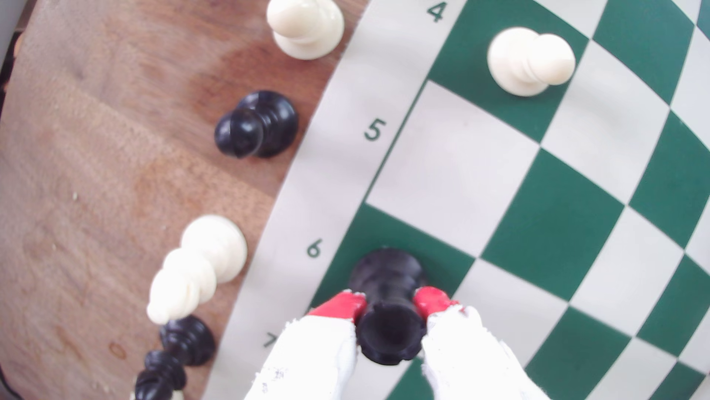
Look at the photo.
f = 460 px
| real distance the spot at [491, 186] to the spot at [359, 300] | 5 centimeters |
| the spot at [450, 119]–the spot at [360, 57] distance | 3 centimeters |
| estimated 3D distance, the spot at [283, 240] to the spot at [438, 104] | 6 centimeters |
| the spot at [438, 104] camera distance | 12 centimeters |
| the spot at [359, 300] or the spot at [283, 240] in front | the spot at [359, 300] |
